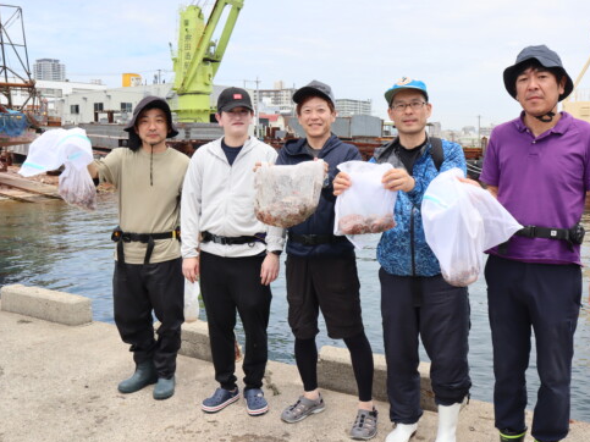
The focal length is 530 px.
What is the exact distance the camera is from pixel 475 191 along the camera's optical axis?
2349mm

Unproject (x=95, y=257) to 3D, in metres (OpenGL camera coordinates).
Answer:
(-4.29, -0.78, -11.70)

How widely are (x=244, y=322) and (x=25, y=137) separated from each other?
937 inches

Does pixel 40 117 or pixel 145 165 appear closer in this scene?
pixel 145 165

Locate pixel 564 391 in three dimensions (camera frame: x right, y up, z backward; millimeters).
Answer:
(1207, -762, -2344)

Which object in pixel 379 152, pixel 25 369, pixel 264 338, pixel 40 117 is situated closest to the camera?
pixel 379 152

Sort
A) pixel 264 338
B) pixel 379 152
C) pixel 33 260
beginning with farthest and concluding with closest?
pixel 33 260 > pixel 264 338 > pixel 379 152

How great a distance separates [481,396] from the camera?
16.6ft

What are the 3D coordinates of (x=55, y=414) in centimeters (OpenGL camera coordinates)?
(-147, -119, -337)

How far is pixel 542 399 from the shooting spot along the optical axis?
2.39 m

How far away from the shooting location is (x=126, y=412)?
337 cm

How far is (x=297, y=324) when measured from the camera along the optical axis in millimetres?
3104

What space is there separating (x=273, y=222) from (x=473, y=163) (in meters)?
23.6

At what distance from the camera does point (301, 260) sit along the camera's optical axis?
299 centimetres

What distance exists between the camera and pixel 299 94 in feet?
9.70

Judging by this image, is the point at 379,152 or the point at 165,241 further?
the point at 165,241

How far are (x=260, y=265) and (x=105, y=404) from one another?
1365 millimetres

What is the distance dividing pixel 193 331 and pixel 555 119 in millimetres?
3002

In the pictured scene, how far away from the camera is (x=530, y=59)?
2353 mm

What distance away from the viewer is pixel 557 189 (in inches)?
90.7

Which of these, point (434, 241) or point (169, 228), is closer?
point (434, 241)

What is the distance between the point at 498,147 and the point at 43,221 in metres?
16.4

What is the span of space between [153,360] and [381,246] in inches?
76.8
